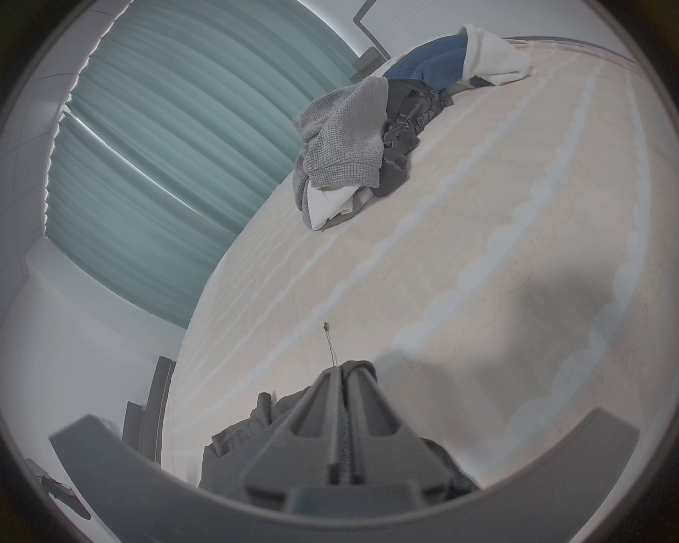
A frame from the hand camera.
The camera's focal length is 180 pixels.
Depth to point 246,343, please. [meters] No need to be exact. It's about 0.25 m away.
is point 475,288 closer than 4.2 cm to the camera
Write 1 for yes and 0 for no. 0
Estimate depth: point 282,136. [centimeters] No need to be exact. The camera is 110 cm from point 282,136.
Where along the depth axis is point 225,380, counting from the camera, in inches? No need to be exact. That's 10 in.
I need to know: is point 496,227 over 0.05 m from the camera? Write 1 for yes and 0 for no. 1
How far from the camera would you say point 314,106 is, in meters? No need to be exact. Somewhere near 0.21 m.
